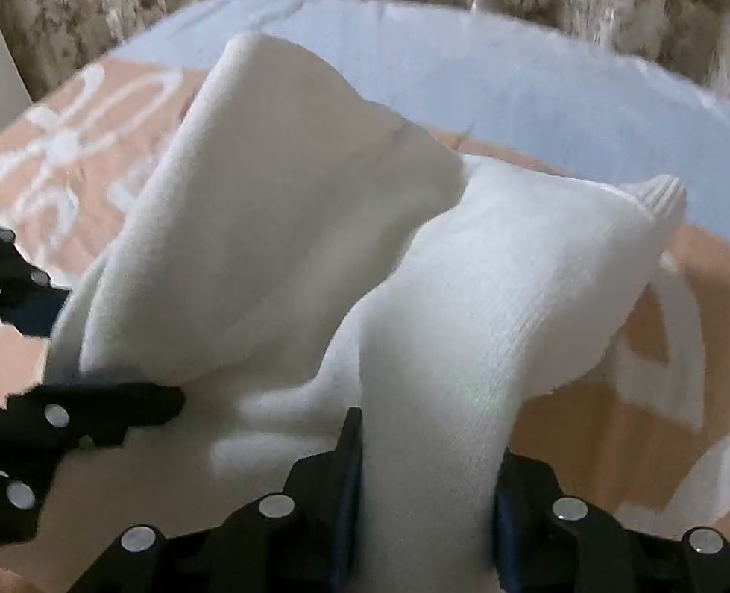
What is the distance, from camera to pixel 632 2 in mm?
416

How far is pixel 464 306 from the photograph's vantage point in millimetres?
119

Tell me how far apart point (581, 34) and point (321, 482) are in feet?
2.38

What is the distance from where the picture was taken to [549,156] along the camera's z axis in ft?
0.93

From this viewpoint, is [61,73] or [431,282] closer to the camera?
[431,282]

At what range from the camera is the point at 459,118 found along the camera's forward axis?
1.011ft

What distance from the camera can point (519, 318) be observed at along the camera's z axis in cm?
11.2

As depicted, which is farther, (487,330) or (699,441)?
(699,441)

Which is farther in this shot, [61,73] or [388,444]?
[61,73]

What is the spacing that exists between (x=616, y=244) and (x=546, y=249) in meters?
0.03

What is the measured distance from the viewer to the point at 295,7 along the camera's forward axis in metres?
0.49

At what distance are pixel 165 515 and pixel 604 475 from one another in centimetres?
16.5

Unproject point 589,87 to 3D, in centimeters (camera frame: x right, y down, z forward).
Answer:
(19.0, -18.4, 33.6)

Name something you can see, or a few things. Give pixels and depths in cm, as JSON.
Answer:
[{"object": "white fleece garment", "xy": [282, 248], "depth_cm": 14.9}]

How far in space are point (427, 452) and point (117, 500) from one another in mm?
103

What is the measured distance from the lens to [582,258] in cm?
12.8

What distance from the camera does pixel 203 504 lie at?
0.413 feet

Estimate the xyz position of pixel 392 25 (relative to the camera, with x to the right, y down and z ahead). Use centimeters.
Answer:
(2.2, -28.8, 43.0)
